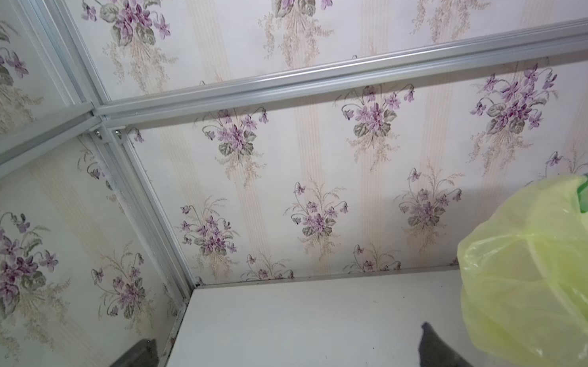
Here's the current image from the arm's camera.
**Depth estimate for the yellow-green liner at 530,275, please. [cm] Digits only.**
17.3

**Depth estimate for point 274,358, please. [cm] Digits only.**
43.6

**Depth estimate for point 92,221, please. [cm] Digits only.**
39.9

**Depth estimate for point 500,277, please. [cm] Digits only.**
18.3

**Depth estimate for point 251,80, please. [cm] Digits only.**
38.7

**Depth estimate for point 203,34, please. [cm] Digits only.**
37.3

